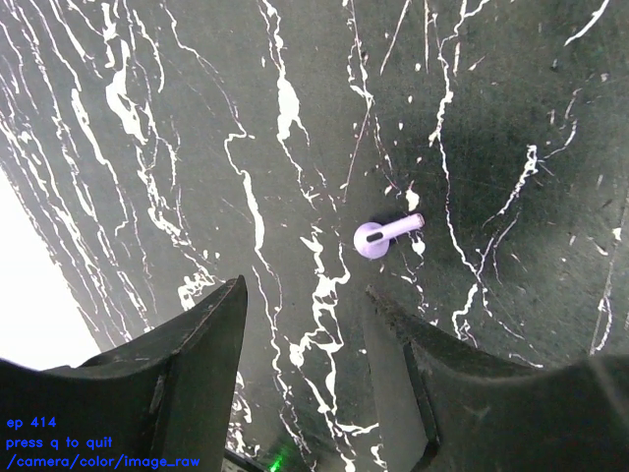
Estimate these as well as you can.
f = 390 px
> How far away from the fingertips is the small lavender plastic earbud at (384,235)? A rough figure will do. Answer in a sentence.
That's about 2 in.
